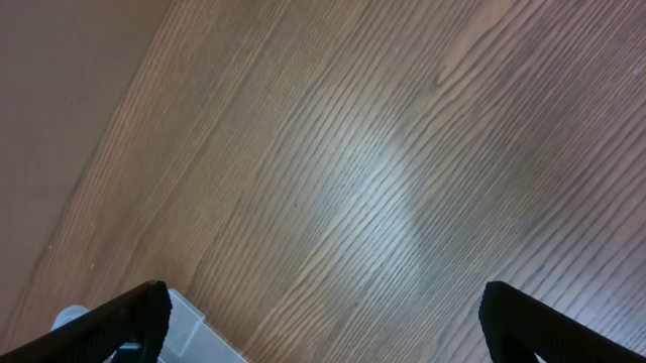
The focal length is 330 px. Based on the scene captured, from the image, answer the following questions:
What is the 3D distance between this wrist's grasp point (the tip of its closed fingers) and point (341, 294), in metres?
0.30

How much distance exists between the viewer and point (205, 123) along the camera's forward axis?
44.1 cm

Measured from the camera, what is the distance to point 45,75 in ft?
1.32

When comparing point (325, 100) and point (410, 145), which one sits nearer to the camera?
point (410, 145)

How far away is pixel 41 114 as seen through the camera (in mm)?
425

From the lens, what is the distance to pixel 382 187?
365 mm

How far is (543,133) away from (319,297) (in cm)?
29.5

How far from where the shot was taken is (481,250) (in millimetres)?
333

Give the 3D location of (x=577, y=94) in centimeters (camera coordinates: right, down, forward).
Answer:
(24.3, -8.1, 30.6)

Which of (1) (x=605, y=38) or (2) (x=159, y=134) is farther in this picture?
(2) (x=159, y=134)

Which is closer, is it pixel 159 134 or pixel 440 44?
pixel 440 44

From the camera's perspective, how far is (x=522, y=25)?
1.051ft

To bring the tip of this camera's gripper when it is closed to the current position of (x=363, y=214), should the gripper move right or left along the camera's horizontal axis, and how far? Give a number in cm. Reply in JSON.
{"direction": "right", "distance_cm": 5.0}

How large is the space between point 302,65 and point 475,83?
0.20 metres

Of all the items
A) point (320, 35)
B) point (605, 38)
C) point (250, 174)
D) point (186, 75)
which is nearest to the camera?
point (605, 38)

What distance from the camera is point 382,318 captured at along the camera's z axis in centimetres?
36.6

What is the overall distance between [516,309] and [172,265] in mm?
469

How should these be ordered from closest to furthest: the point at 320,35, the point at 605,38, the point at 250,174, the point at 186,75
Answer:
the point at 605,38 < the point at 320,35 < the point at 250,174 < the point at 186,75

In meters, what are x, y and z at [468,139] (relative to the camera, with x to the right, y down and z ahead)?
(0.153, -0.042, 0.337)

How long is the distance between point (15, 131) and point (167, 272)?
0.862 ft

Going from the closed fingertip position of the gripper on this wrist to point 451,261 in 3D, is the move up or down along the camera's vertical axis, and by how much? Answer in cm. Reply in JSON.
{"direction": "down", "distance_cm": 5.1}

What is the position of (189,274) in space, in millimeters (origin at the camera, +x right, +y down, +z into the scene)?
(-181, 131, 451)

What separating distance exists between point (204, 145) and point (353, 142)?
0.20m

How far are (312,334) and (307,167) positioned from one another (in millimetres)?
200

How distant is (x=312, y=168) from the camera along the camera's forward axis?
0.39m

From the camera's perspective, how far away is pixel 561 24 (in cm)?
31.0

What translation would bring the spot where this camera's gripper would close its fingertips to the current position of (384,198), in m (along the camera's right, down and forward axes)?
(0.071, -0.015, 0.270)
